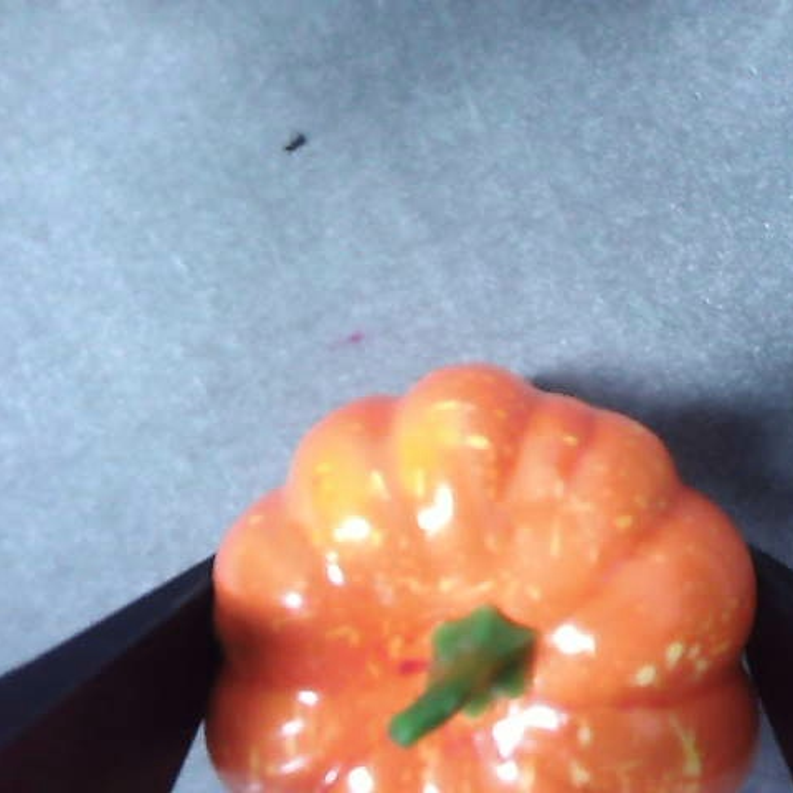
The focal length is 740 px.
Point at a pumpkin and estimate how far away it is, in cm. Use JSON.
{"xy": [488, 479], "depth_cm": 9.6}
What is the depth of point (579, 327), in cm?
14.9
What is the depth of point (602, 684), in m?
0.09
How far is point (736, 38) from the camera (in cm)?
15.3
